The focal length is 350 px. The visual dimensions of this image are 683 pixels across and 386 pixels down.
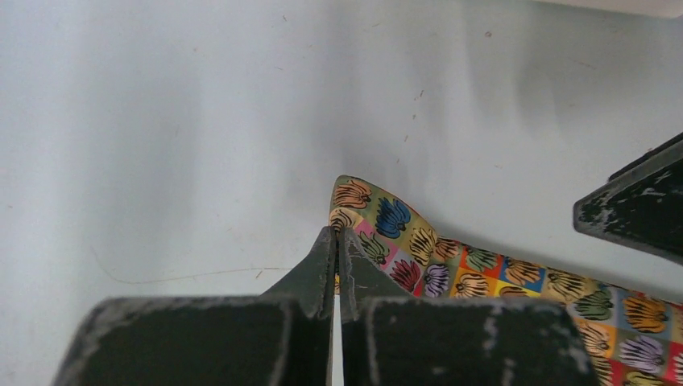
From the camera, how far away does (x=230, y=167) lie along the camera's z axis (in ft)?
0.810

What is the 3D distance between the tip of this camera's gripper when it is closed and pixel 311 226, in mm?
79

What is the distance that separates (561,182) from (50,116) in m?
0.395

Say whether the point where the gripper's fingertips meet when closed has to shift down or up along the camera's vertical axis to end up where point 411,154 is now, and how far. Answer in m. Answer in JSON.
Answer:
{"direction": "up", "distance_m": 0.042}

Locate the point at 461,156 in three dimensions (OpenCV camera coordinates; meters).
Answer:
(0.073, -0.023, 0.213)

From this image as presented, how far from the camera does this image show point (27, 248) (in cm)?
27.4

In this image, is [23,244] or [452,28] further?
[23,244]

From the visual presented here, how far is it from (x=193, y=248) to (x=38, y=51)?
0.251 metres

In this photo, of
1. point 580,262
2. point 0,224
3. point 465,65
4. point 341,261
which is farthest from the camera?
point 0,224

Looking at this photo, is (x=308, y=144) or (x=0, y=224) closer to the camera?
(x=308, y=144)

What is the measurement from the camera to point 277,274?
0.737 ft

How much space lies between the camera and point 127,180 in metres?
0.265

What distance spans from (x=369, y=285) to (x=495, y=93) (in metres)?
0.179

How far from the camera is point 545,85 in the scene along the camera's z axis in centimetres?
20.9

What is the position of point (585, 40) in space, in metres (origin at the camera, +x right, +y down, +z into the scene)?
(0.147, -0.093, 0.209)

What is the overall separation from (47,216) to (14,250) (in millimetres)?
38

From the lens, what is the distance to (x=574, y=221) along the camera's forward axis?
133mm

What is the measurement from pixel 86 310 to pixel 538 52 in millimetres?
358

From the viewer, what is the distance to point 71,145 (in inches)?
11.17

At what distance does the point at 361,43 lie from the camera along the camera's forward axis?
0.794 feet

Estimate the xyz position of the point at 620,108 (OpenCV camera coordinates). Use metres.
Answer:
(0.160, -0.049, 0.198)

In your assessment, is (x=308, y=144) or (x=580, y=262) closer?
(x=580, y=262)

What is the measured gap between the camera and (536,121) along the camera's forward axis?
0.207m

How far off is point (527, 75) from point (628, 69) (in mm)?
54

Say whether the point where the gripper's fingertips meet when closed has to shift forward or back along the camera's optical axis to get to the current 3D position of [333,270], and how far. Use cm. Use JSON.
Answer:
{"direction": "back", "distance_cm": 5.1}

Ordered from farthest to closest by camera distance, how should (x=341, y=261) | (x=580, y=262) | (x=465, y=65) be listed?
1. (x=465, y=65)
2. (x=580, y=262)
3. (x=341, y=261)

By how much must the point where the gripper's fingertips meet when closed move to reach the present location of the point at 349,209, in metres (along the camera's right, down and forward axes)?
(0.005, -0.011, 0.007)
